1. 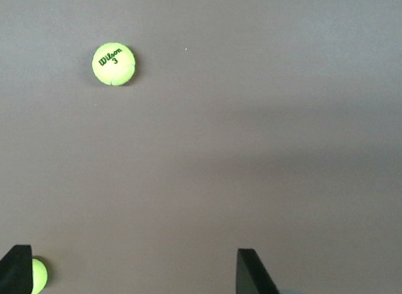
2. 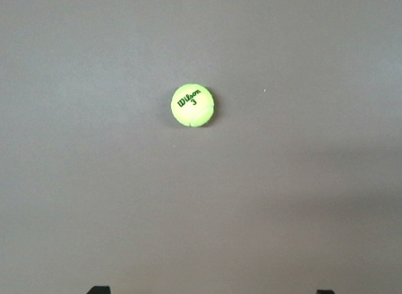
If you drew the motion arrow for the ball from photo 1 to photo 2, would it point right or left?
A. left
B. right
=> B.
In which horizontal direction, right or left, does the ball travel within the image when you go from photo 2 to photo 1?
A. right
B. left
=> B.
